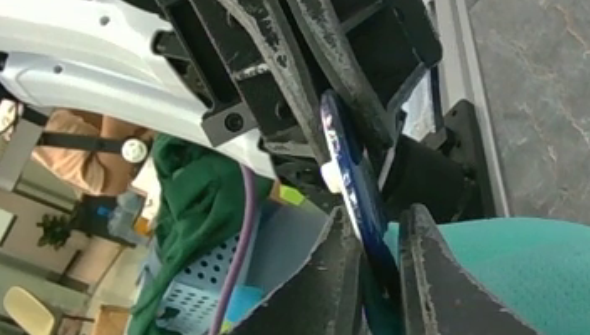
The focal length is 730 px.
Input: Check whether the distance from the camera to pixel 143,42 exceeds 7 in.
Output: yes
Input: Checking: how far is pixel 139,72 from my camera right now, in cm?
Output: 40.0 cm
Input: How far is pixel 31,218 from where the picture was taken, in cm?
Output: 574.6 cm
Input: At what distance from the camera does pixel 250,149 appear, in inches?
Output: 17.8 in
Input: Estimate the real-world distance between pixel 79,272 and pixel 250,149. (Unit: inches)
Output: 223.3 in
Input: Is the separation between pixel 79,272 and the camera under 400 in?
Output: yes
